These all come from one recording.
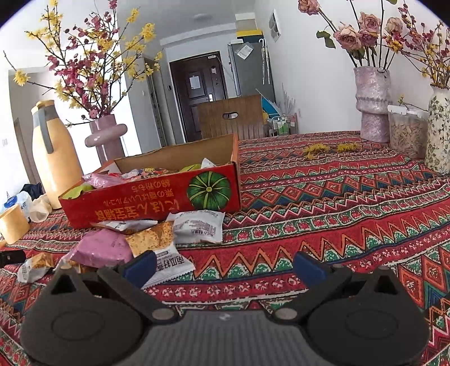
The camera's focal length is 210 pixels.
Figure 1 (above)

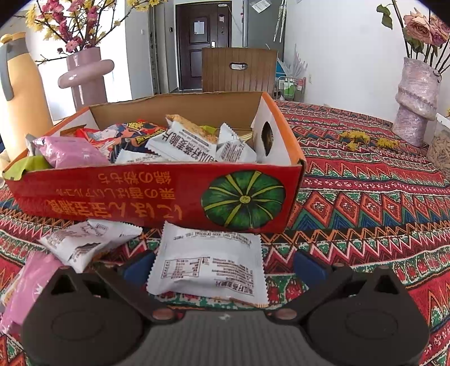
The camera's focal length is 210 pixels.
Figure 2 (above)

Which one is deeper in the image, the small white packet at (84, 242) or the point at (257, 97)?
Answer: The point at (257, 97).
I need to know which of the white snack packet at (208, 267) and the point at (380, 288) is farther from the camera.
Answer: The white snack packet at (208, 267).
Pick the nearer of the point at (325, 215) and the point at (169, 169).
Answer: The point at (169, 169).
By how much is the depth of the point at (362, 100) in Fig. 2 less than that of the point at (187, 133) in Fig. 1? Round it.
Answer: 13 feet.
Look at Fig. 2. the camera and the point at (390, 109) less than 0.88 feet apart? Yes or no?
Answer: No.
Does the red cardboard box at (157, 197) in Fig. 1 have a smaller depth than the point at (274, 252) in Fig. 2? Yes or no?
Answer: No.
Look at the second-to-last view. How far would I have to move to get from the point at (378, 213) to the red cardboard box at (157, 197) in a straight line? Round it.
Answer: 1 foot.
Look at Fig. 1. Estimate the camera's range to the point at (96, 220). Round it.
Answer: 1 foot.
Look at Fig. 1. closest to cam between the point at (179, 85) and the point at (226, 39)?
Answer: The point at (226, 39).
